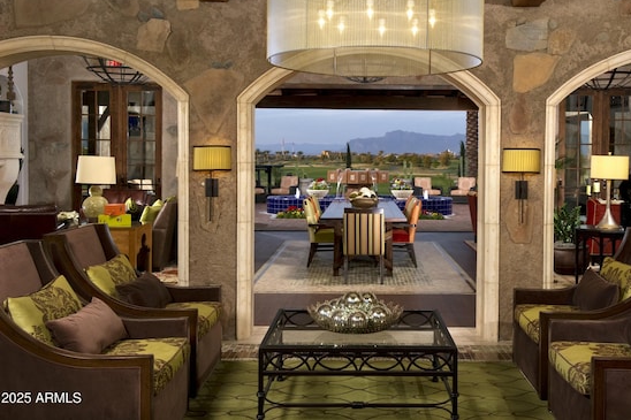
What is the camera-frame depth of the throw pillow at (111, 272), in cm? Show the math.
Opposite edges: (95, 286), (131, 263)
Actual size parallel to the image plane ≈ 26.7 cm
Size in the image = √((131 − 95)² + (286 − 263)²) = 43 px
Focal length ≈ 680 px
Distance from the camera = focal length × actual size ÷ size in the image = 680 × 26.7 ÷ 43 = 422.2 cm
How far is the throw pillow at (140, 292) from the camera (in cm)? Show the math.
Opposite edges: (116, 291), (169, 291)
Actual size parallel to the image plane ≈ 34.3 cm
Size in the image = 169 − 116 = 53 px
Distance from the camera = focal length × actual size ÷ size in the image = 680 × 34.3 ÷ 53 = 440.1 cm
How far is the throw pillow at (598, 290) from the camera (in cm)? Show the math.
Opposite edges: (573, 294), (619, 294)
Actual size parallel to the image plane ≈ 30.6 cm
Size in the image = 619 − 573 = 46 px
Distance from the camera = focal length × actual size ÷ size in the image = 680 × 30.6 ÷ 46 = 452.3 cm
